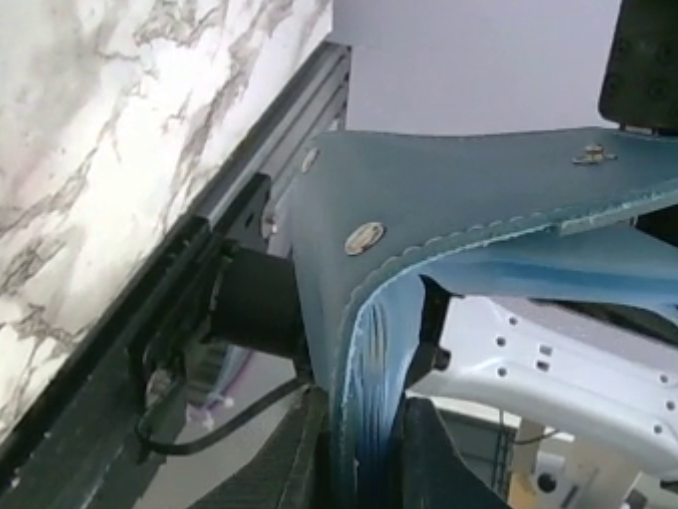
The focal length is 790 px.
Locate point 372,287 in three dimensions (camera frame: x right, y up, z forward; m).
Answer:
(0.005, -0.005, 0.122)

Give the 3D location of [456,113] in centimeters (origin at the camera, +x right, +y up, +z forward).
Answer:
(10.9, 12.9, 72.9)

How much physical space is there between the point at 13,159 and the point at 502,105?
0.511m

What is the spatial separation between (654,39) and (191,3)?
10.01 inches

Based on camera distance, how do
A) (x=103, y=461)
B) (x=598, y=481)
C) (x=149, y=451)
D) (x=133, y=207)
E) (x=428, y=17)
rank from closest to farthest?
(x=133, y=207), (x=103, y=461), (x=149, y=451), (x=428, y=17), (x=598, y=481)

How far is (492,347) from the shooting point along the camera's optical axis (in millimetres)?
462

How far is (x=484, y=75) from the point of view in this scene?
0.700 m

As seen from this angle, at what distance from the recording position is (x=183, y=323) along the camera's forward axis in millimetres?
464

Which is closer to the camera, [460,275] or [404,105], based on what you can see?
[460,275]

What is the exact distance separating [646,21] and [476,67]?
50.3cm

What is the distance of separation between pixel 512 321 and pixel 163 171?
0.224 metres

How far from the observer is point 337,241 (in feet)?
0.471

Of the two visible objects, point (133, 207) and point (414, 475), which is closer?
point (414, 475)

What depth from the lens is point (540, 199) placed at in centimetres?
13.3

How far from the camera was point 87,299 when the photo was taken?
361 millimetres

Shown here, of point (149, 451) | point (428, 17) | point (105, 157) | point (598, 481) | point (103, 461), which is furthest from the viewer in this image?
point (598, 481)

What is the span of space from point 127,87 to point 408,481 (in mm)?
293

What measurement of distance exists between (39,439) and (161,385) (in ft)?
0.329

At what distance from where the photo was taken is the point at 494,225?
0.413ft

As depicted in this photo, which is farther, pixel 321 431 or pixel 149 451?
pixel 149 451

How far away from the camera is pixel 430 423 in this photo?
4.77 inches

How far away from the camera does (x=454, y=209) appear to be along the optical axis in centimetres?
13.6

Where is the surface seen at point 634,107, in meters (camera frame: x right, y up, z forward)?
(0.080, 0.040, 0.210)
